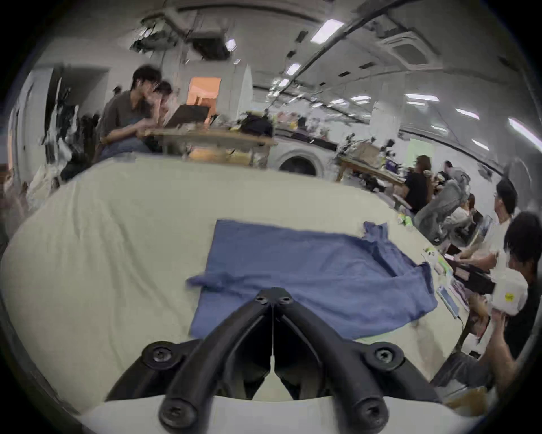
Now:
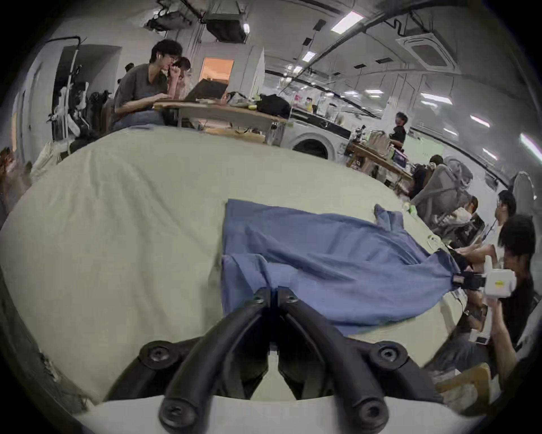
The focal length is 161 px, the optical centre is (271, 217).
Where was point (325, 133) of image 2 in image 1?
[311, 148]
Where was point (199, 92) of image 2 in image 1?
[180, 117]
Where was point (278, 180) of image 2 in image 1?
[255, 215]
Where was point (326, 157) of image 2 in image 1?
[314, 173]
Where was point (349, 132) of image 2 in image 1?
[335, 145]
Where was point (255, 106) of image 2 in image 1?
[237, 127]
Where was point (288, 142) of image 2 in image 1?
[274, 161]
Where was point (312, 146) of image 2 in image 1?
[300, 161]
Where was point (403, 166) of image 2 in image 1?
[395, 172]
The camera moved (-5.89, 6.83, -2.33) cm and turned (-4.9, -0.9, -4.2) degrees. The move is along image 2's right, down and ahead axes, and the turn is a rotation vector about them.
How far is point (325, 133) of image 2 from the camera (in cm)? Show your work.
Match in image 1: (311, 148)
Lens distortion: too large to triangulate
Depth by eye ≈ 119.4 cm
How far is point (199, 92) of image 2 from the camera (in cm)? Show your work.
Match in image 1: (180, 117)
Lens distortion: too large to triangulate
Depth by eye ≈ 81.8 cm
